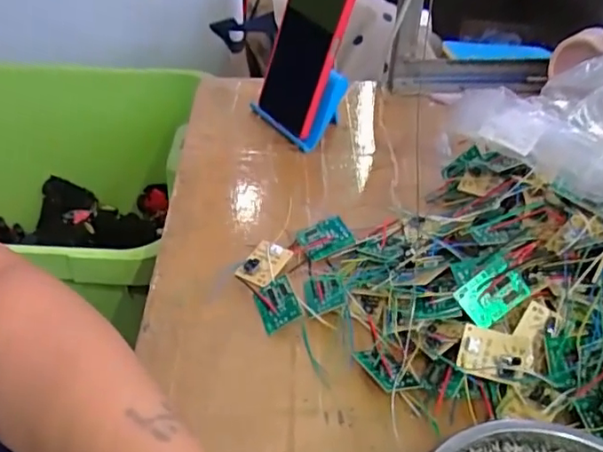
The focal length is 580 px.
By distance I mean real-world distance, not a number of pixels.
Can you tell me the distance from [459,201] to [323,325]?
0.18 metres

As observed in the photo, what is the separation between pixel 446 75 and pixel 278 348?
414mm

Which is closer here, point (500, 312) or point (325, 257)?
point (500, 312)

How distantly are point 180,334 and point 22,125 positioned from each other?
2.141 ft

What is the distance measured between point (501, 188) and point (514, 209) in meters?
0.03

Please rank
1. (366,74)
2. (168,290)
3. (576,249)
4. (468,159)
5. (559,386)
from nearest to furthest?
1. (559,386)
2. (576,249)
3. (168,290)
4. (468,159)
5. (366,74)

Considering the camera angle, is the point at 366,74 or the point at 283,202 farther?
the point at 366,74

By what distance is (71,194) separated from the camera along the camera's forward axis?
0.94 meters

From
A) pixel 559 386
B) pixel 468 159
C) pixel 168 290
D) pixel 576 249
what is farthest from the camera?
pixel 468 159

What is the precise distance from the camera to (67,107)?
0.87 metres

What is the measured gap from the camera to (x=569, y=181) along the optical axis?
1.323 ft

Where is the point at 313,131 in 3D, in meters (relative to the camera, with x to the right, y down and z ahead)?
(0.011, -0.088, 0.561)

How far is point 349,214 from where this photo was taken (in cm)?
51.3

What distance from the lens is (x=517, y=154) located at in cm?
43.7

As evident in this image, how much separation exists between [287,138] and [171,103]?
12.50 inches

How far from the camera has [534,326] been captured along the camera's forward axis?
1.204ft

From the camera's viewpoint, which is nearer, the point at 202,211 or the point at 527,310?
the point at 527,310

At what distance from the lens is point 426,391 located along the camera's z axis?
0.36 metres

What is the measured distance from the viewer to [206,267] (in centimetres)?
44.3

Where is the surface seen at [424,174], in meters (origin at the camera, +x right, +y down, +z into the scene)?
(0.110, -0.045, 0.539)

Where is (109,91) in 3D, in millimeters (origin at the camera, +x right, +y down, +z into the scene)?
(-281, -195, 841)

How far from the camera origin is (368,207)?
20.29 inches

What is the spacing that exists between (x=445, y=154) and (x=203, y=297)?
0.880 feet
